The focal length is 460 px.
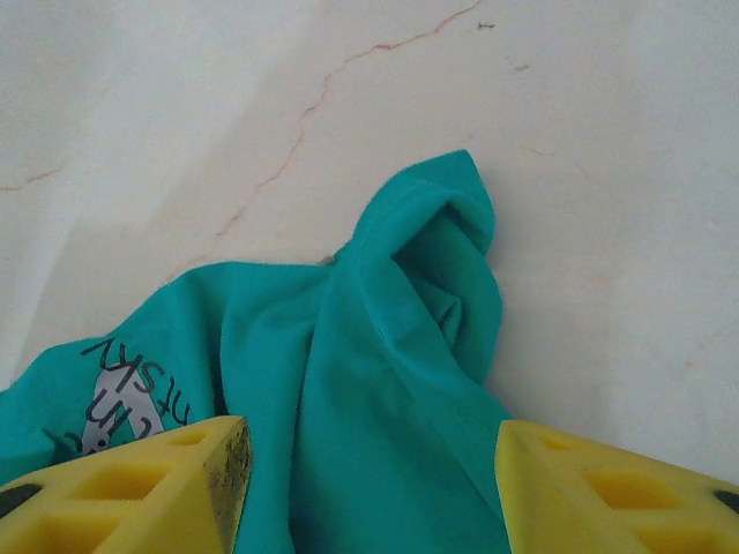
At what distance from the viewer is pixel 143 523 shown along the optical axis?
56 millimetres

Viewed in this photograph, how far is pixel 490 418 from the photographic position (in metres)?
0.14

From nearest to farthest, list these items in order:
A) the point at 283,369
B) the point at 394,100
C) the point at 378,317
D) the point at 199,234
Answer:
the point at 378,317, the point at 283,369, the point at 394,100, the point at 199,234

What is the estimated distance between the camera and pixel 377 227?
0.442 ft

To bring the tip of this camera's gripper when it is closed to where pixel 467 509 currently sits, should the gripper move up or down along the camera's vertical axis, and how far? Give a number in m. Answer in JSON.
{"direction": "down", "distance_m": 0.039}

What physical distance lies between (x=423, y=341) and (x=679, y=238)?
90 millimetres

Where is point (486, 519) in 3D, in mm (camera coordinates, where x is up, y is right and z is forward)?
(-76, 37, 140)

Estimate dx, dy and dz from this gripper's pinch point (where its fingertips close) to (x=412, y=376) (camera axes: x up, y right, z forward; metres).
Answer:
(0.003, 0.013, 0.045)

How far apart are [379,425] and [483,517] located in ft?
0.14

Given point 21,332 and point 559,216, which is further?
point 21,332

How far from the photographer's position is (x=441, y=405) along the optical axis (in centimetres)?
14.0

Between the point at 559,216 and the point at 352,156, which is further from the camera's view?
the point at 352,156

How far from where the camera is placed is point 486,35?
0.573 feet

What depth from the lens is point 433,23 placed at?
0.18 meters

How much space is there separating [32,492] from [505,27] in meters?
0.19

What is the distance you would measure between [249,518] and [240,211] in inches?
4.84

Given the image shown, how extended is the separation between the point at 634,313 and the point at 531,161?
6.3 cm

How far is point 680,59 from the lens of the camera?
151 mm

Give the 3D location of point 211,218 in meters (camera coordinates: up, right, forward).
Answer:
(0.027, -0.071, 0.207)

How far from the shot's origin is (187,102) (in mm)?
221

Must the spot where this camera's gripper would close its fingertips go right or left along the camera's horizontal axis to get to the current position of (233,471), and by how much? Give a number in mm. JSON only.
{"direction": "left", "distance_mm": 26}

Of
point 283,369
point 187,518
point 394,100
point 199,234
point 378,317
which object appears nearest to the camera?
point 187,518

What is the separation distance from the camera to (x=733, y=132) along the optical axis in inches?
5.65

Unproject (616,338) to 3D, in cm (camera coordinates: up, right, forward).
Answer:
(-2.0, 8.2, 14.8)

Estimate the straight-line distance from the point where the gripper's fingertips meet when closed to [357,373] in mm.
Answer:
57

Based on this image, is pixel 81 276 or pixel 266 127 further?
pixel 81 276
